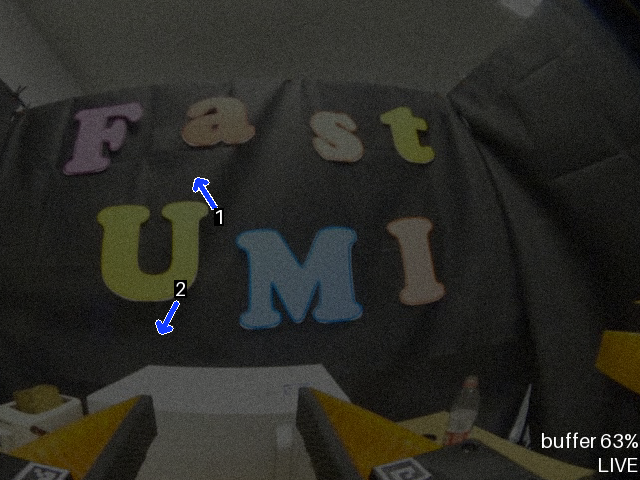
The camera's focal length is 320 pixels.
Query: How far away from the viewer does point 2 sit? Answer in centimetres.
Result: 75.8 cm
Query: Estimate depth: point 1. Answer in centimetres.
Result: 93.9 cm
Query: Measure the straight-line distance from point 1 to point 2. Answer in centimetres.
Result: 54.4 cm
